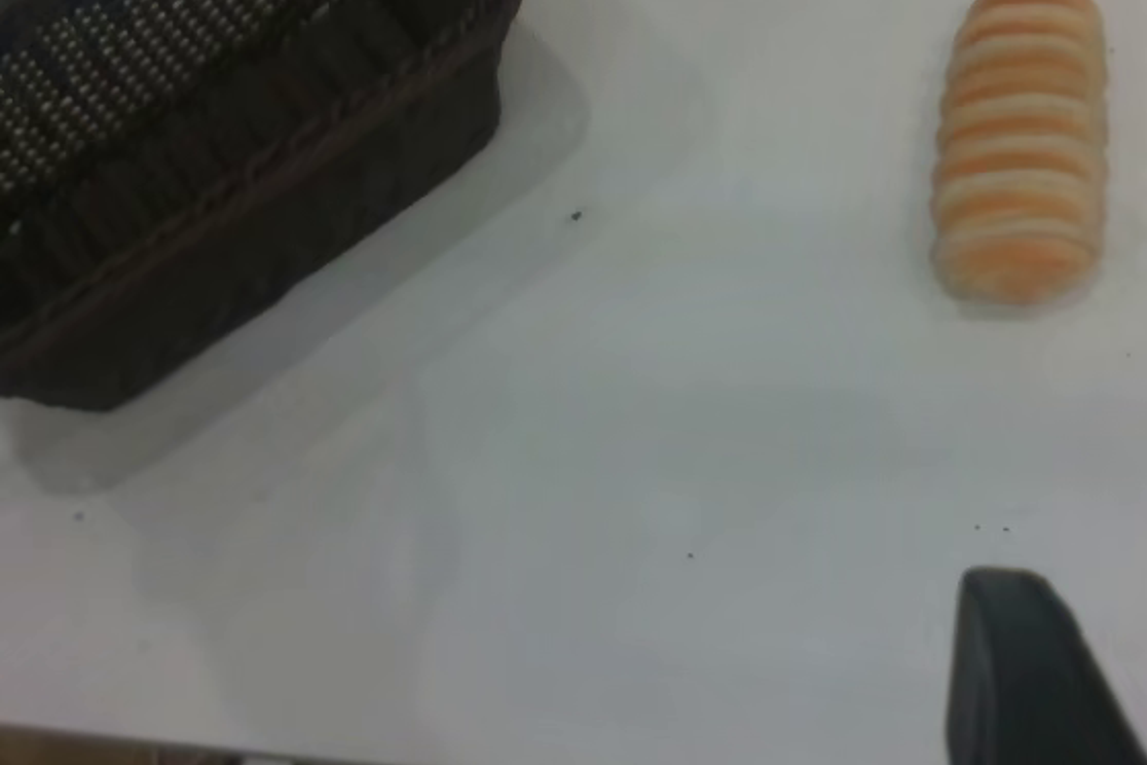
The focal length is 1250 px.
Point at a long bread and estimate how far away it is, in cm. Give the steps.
Pixel: (1022, 136)
Opposite edges: (936, 143), (1106, 143)
Apparent span = 1106 − 936 = 170 px
True span ≈ 6.3 cm
Distance from the camera = focal length × true span / apparent span = 1250 × 6.3 / 170 = 46.3 cm
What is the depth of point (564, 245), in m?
0.549
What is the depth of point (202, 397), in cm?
55.4
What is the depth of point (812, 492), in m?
0.466
